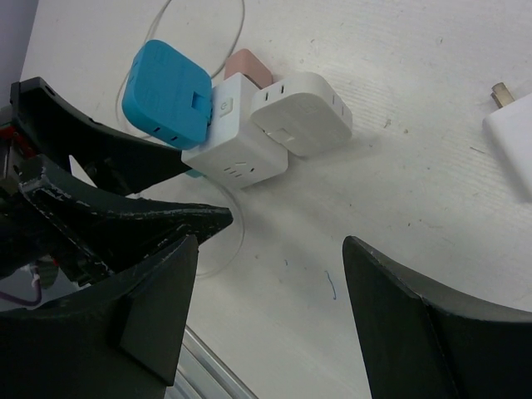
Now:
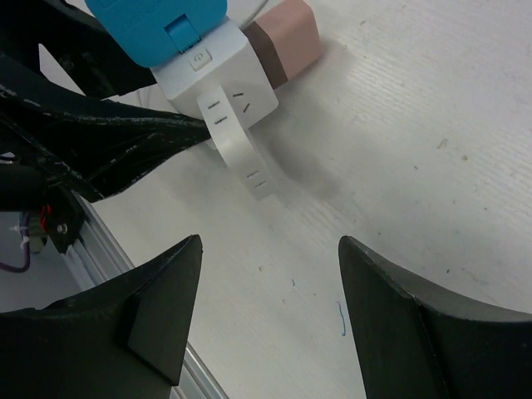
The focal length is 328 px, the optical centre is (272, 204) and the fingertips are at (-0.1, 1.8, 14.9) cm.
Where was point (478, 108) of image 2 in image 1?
[409, 91]
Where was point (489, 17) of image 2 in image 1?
[404, 24]
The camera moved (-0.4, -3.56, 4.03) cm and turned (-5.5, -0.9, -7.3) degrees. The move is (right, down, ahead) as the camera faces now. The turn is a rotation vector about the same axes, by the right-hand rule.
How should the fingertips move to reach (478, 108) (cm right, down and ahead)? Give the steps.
Match in image 1: (409, 91)
Lens distortion: small
With the camera's turn undone = (409, 91) rotated by (5.5, 0.9, 7.3) degrees = (436, 73)
Disparity in x = 436 - 478 = -42 px
Pixels from centre = 436 - 272 = 164 px
Depth = (focal length · move right - pixels from centre · move ahead) / disparity = (328 · (-0.4) - 164 · 4.03) / (-42) = (-131.2 - 660.92) / (-42) = -792.12 / (-42) = 18.9 cm
Right of the camera = (x - centre x) · depth / focal length = (478 - 272) · 18.9 / 328 = 11.9 cm
Down from the camera = (y - centre y) · depth / focal length = (108 - 204) · 18.9 / 328 = -5.5 cm
Offset = (right, down, depth) - fingertips = (11.9, -5.5, 18.9) - (-0.1, 1.8, 14.9) = (12.0, -7.3, 4.0) cm
If I closed now, would that point be between the fingertips? no
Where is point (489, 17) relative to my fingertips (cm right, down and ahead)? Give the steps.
Match in image 1: (404, 24)
Lens distortion: small
With the camera's turn undone = (404, 24) rotated by (5.5, 0.9, 7.3) degrees = (443, 0)
Disparity in x = 443 - 489 = -46 px
Pixels from centre = 443 - 272 = 171 px
Depth = (focal length · move right - pixels from centre · move ahead) / disparity = (328 · (-0.4) - 171 · 4.03) / (-46) = (-131.2 - 689.13) / (-46) = -820.33 / (-46) = 17.8 cm
Right of the camera ≈ 11.9 cm
Down from the camera ≈ -10.3 cm
Offset = (right, down, depth) - fingertips = (11.9, -10.3, 17.8) - (-0.1, 1.8, 14.9) = (12.0, -12.1, 2.9) cm
If I closed now, would that point be between the fingertips? no
